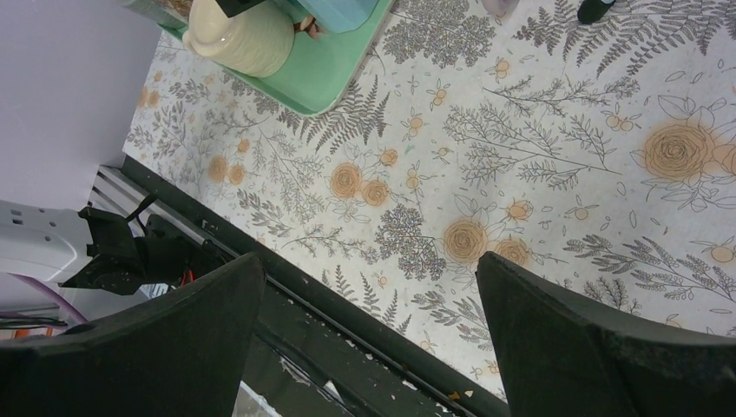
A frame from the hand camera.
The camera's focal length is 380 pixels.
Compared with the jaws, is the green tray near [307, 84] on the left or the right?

I'm going with left.

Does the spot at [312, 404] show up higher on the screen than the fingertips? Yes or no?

No.

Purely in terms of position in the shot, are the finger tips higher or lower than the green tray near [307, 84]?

The finger tips are lower in the shot.

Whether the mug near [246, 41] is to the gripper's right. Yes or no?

no

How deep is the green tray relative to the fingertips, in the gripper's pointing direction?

325 millimeters ahead.

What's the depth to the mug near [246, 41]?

About 414 millimeters.

